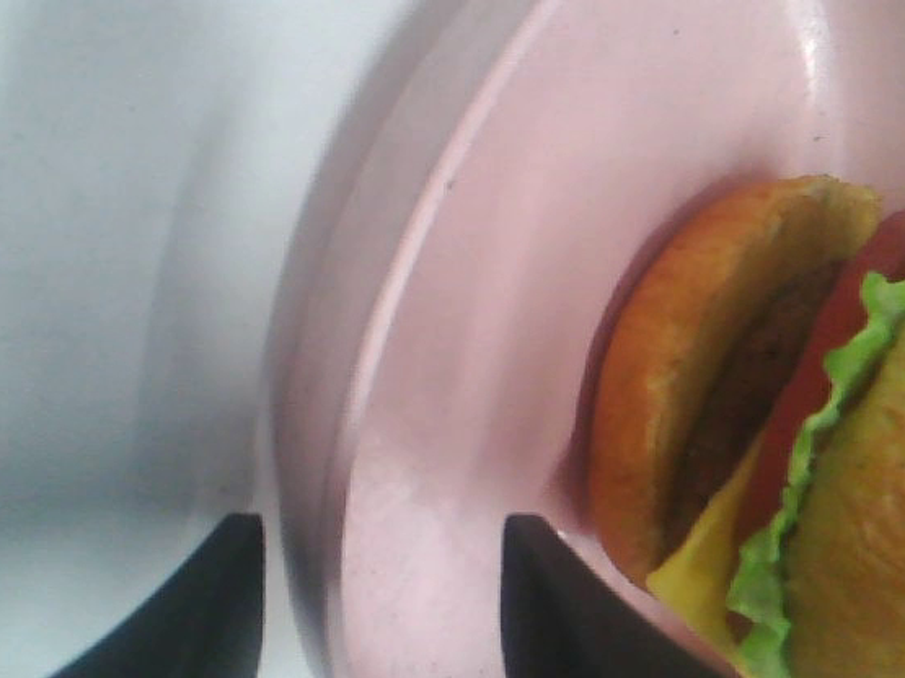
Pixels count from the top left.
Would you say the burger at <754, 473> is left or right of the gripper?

right

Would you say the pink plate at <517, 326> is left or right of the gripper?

right

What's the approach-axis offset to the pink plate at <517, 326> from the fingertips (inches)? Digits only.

2.1

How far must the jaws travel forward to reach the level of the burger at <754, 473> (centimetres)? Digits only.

2.8

